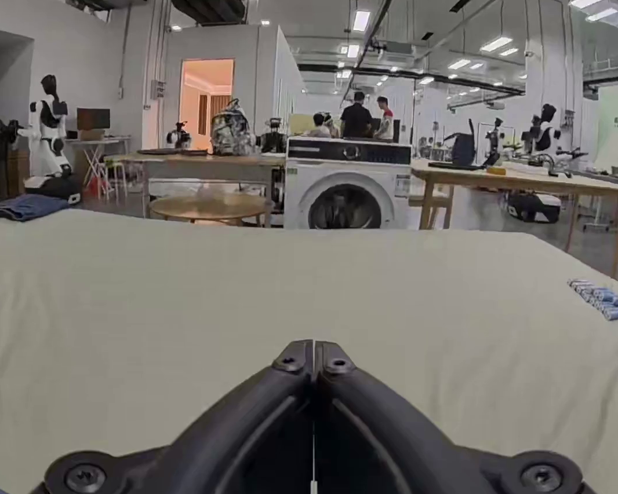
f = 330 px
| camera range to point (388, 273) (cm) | 72.6 |
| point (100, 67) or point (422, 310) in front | point (422, 310) |
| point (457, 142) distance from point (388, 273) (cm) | 158.6 |
